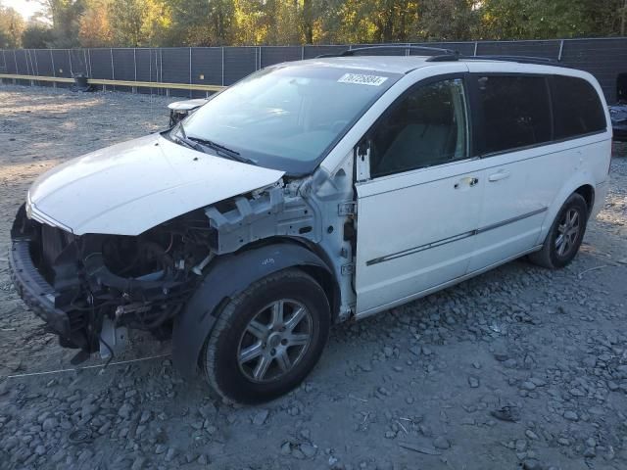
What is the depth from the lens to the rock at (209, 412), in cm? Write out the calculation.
Edge pixels: (200, 414), (216, 407)
True span across the view ≈ 9.3 cm
Span in the image = √((216 - 200)² + (414 - 407)²) = 17 px
Focal length ≈ 540 px
Depth = focal length · true span / span in the image = 540 · 9.3 / 17 = 295.4 cm
